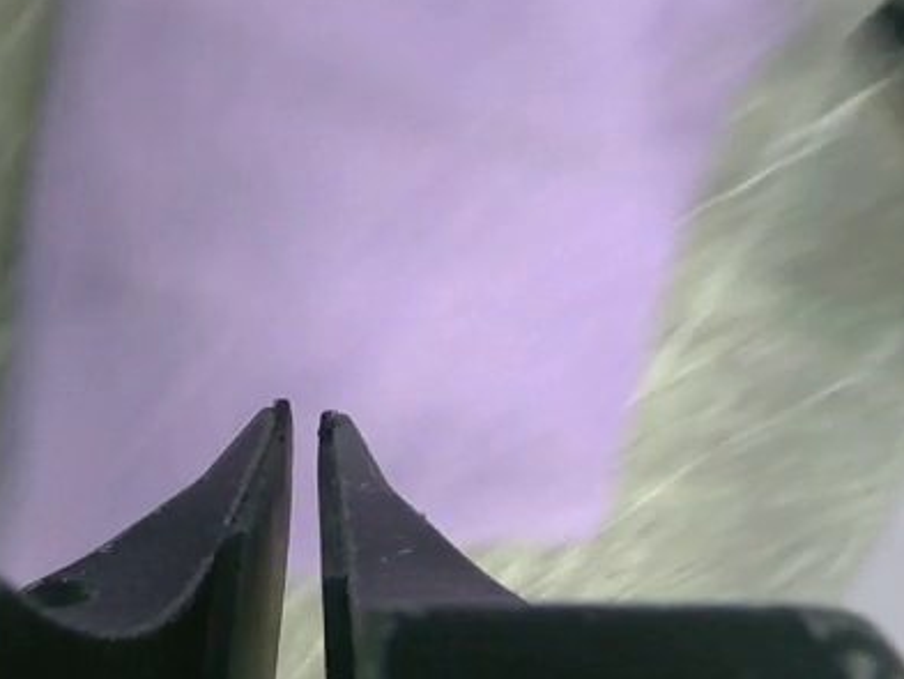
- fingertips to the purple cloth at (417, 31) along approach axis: 13.2cm
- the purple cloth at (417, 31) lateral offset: Right by 2.5cm
